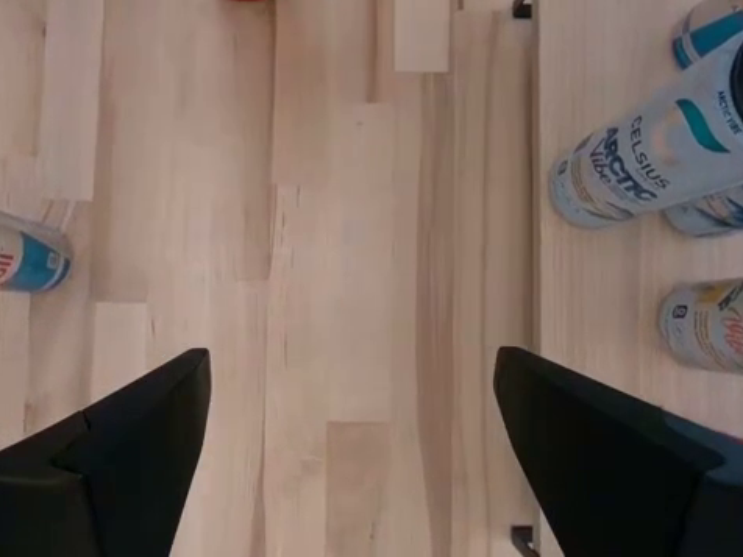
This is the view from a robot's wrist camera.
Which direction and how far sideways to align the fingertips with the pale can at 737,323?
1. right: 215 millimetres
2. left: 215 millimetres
1
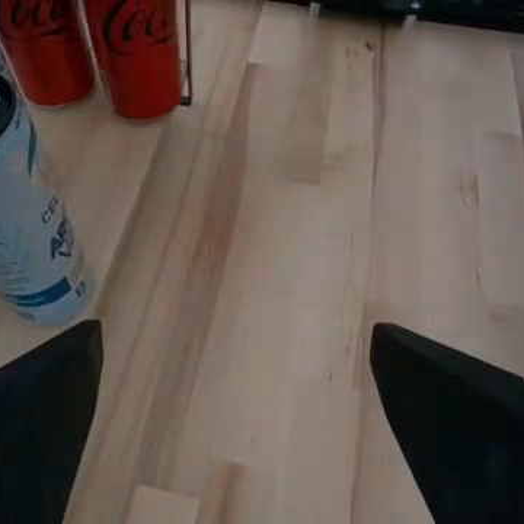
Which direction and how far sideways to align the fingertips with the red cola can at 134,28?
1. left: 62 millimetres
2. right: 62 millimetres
1
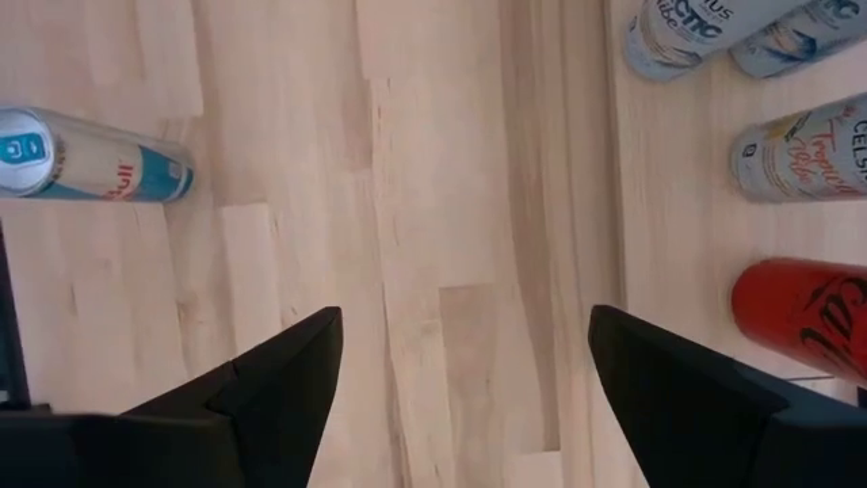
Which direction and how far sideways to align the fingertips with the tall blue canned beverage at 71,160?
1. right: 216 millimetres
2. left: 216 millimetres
2
